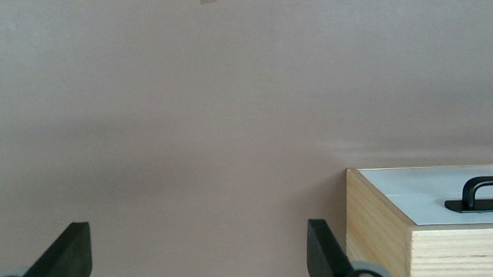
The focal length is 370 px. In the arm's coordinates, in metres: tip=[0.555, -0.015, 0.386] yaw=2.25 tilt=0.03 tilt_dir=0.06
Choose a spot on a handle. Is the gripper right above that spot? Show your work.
Handle: pixel (469, 203)
Going straight down, the gripper lands at: (221, 101)
Offset right in the picture ≈ 0.272 m
Offset up in the picture ≈ -0.093 m
Picture right, in the arm's axes = (cos(yaw), sin(yaw)) = (cos(2.25), sin(2.25)) = (-0.628, 0.778)
Picture up, in the arm's axes = (-sin(yaw), cos(yaw)) = (-0.778, -0.628)
Move = offset right · picture right + offset up · picture up = 0.272 · (-0.628, 0.778) + (-0.093) · (-0.778, -0.628) = (-0.098, 0.270) m
New position = tip + move = (0.555, -0.015) + (-0.098, 0.270) = (0.457, 0.255) m
Length of the move = √((-0.098)² + 0.270²) = 0.287 m
Lined up (within 0.02 m)? 0.287 ≥ 0.02, so no
